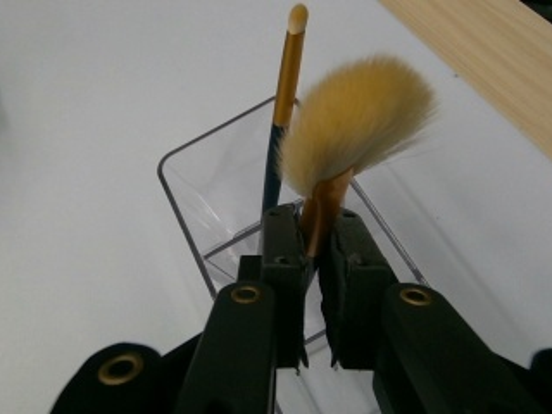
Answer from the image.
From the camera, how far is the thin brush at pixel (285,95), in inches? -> Depth: 5.5 inches.
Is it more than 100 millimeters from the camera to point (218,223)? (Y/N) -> Y
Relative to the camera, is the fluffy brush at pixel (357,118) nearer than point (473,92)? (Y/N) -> Y
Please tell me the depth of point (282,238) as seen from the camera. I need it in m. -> 0.092 meters from the camera.
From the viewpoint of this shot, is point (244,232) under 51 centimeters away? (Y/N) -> Y
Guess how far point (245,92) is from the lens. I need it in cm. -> I'd say 27.7 centimeters.
